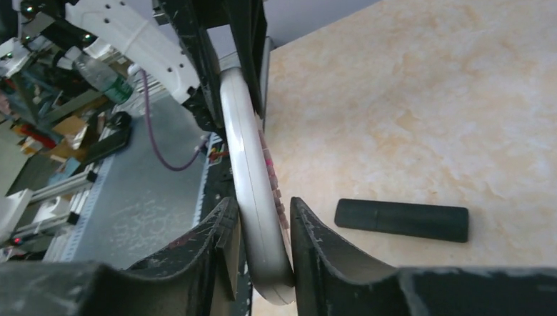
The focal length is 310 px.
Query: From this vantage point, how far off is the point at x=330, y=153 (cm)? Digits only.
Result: 48.2
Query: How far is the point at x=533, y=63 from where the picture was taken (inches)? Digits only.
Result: 15.8
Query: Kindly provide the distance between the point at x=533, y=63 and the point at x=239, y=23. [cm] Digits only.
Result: 42.3
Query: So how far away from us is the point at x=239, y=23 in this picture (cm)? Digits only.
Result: 16.8
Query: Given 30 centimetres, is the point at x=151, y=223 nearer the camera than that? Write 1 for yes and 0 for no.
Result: 0
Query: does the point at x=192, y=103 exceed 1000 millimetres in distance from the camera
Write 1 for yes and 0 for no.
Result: 0
